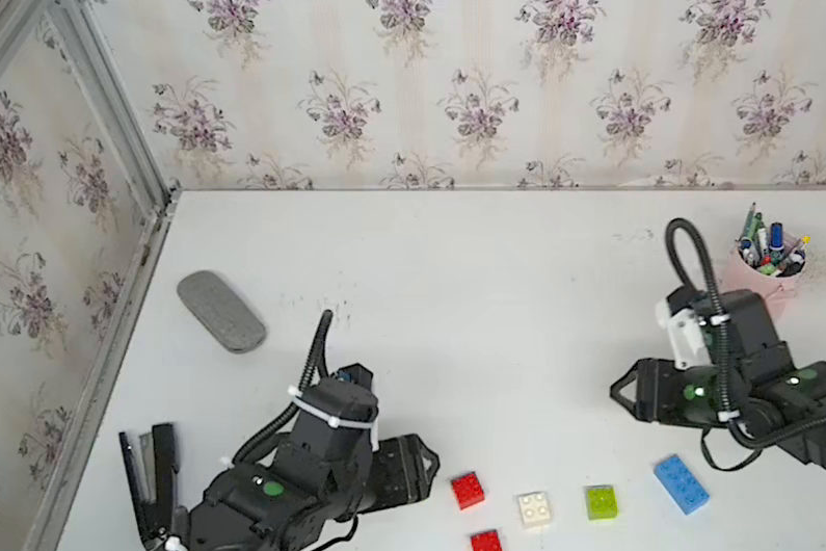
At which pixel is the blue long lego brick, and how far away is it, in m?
(688, 492), 0.895 m
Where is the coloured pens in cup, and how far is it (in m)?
(763, 245), 1.026 m
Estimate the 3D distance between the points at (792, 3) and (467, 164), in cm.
52.5
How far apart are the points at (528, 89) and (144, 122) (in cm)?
57.5
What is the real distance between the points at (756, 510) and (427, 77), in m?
0.730
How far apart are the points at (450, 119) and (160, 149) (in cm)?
45.5
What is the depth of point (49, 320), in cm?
97.5
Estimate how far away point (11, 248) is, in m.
0.907
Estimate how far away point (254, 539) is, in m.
0.554
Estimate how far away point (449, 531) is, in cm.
90.4
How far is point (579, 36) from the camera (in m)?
1.071
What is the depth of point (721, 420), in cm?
66.0
